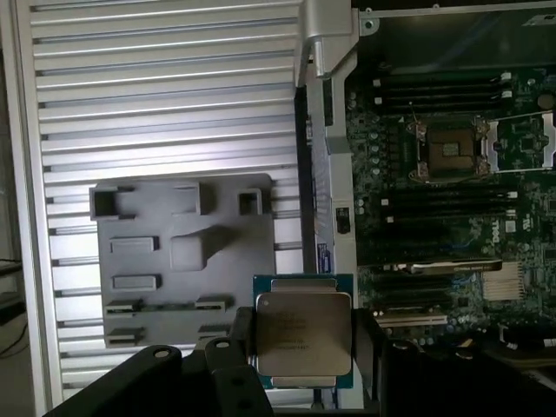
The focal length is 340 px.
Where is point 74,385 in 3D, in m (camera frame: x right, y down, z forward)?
(-0.261, 0.222, 0.434)

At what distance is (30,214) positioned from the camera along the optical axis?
42.9 centimetres

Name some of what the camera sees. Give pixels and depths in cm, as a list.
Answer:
- cpu (303, 340): 13.7 cm

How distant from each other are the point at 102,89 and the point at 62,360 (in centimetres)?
34.9

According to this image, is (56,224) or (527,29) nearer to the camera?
(527,29)

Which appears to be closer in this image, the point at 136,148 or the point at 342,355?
the point at 342,355

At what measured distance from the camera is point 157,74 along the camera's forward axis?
16.68 inches

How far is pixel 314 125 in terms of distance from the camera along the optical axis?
33.6cm

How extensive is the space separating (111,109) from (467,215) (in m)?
0.452

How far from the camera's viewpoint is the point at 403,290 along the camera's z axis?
0.406 meters

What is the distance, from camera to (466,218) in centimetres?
40.4

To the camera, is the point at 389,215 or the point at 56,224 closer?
the point at 389,215

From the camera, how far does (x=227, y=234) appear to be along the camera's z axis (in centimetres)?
42.1

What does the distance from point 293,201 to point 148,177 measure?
0.596 feet

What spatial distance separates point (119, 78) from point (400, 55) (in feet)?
1.092

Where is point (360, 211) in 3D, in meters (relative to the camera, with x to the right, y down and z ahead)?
(0.096, -0.001, 0.396)

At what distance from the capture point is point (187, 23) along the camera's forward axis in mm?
423

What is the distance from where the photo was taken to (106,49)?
424 mm
